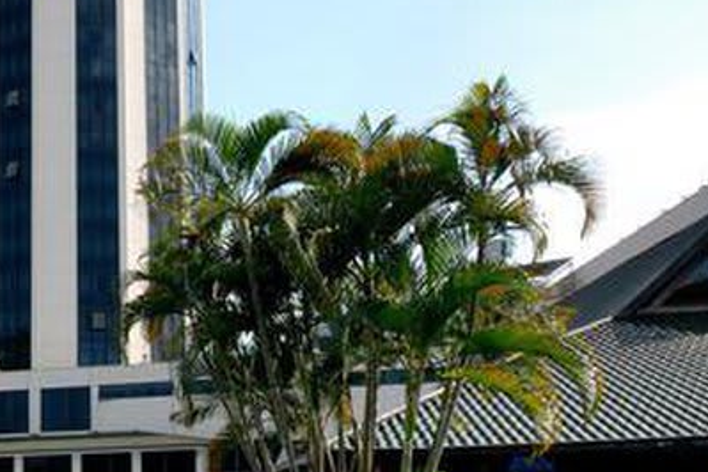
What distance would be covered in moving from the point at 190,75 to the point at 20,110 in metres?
12.4

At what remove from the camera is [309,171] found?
12.2 m

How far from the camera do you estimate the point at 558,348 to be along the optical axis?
10479mm

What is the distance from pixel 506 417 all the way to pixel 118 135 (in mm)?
47244

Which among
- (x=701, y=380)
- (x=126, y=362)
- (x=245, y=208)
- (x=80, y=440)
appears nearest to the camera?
(x=245, y=208)

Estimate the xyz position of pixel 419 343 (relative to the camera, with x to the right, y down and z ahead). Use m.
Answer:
(0.70, 1.17, 10.75)

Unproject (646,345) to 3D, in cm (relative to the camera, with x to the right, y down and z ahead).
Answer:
(498, 188, 1734)

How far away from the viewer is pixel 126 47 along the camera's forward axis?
197ft

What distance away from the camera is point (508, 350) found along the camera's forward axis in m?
10.5

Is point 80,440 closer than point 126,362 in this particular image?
Yes

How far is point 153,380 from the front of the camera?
49.2 meters

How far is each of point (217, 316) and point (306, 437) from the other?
2.12m

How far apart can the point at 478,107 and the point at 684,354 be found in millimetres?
7090

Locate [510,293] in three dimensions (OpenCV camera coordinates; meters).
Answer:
(1.76, 0.66, 11.38)

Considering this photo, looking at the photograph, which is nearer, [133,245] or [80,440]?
[80,440]

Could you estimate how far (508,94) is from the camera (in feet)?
40.5

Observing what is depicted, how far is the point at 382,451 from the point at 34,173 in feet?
157

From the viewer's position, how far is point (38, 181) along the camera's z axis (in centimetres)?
5731

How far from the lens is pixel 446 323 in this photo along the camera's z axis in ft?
35.8

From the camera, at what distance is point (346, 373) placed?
1258cm

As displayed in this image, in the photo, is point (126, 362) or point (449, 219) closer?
point (449, 219)

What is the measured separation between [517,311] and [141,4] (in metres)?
54.8

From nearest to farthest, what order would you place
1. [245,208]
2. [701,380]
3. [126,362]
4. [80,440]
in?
[245,208] < [701,380] < [80,440] < [126,362]
